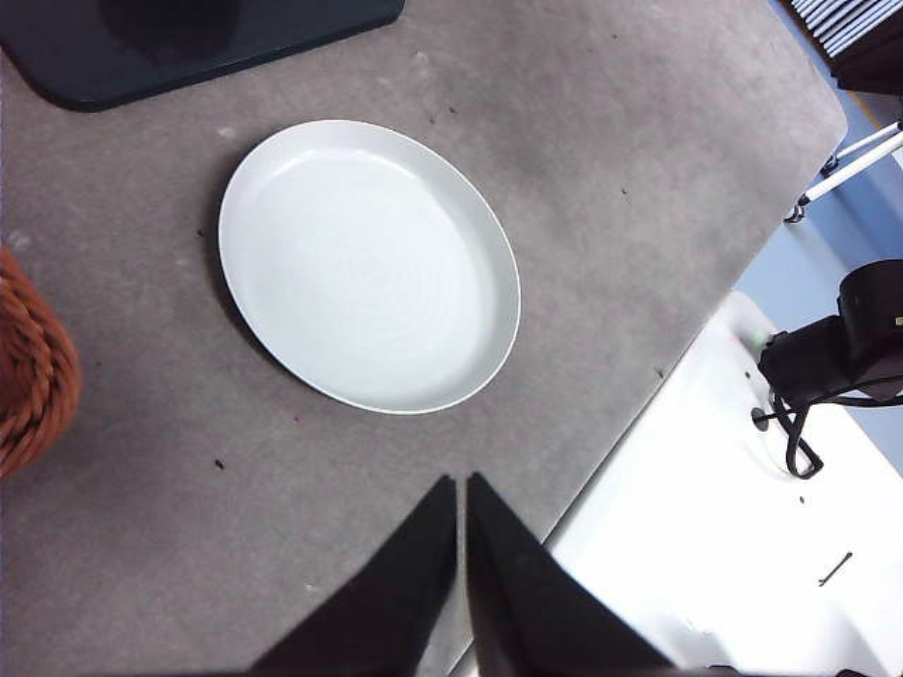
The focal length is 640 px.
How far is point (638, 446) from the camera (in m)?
0.446
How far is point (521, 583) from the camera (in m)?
0.082
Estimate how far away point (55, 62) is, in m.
0.327
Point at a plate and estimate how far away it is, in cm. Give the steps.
Pixel: (281, 169)
Edge pixels: (252, 151), (486, 384)
Apparent size = √((486 - 252)² + (384 - 151)²) = 330 px
Physical size ≈ 18.7 cm
Depth = focal length · physical size / apparent size = 640 · 18.7 / 330 = 36.3 cm
